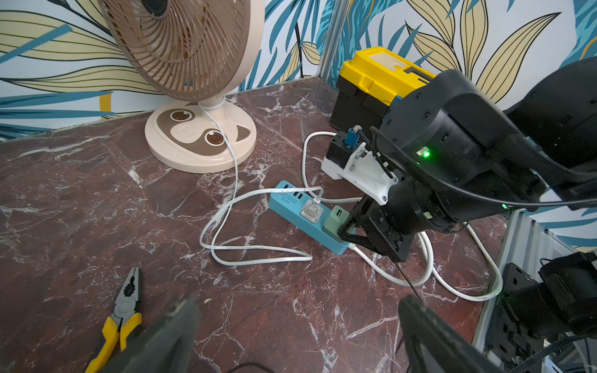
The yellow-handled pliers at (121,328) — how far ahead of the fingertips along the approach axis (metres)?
0.080 metres
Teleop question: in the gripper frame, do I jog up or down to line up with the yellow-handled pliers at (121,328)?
down
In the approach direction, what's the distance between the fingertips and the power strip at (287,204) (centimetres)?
25.3 centimetres
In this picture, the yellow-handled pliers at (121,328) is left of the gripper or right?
left
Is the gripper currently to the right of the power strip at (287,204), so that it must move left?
yes
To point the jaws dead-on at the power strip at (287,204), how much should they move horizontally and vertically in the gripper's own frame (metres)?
left: 0.019 metres / down: 0.106 metres
